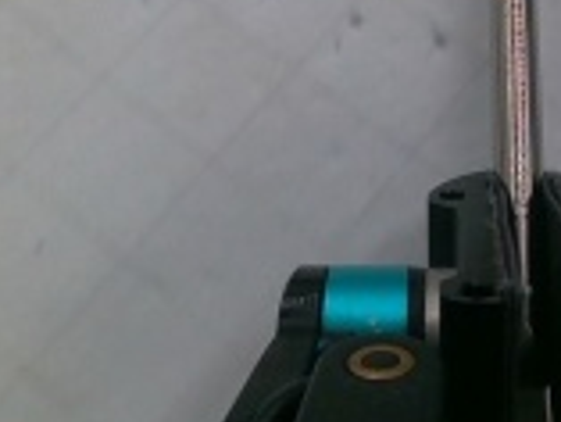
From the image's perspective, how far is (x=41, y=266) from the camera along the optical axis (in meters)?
0.125

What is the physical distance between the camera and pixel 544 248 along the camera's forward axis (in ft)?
0.288

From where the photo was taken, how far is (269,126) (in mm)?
125

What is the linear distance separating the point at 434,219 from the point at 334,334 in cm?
2.0

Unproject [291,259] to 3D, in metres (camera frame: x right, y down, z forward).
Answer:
(0.002, 0.007, 0.118)

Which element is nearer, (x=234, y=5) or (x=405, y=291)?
(x=405, y=291)

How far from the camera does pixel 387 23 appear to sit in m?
0.128

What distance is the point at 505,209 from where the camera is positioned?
9.2cm

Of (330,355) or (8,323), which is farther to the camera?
(8,323)

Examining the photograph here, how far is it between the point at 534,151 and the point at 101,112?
0.225 feet

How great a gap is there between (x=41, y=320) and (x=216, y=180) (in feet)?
0.105

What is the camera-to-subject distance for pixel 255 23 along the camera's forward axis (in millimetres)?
132

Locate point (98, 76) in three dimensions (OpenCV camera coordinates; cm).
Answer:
(-2.8, -2.2, 13.3)

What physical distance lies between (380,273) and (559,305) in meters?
0.020

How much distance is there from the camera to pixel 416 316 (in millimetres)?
79

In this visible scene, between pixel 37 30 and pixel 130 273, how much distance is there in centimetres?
4.6

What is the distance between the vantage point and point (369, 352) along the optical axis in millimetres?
71

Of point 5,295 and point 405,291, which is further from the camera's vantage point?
point 5,295

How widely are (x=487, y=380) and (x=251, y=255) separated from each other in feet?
0.169

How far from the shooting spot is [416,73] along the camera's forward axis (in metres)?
0.124

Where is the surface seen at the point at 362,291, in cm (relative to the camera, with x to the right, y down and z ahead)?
(0.9, 0.8, 8.1)
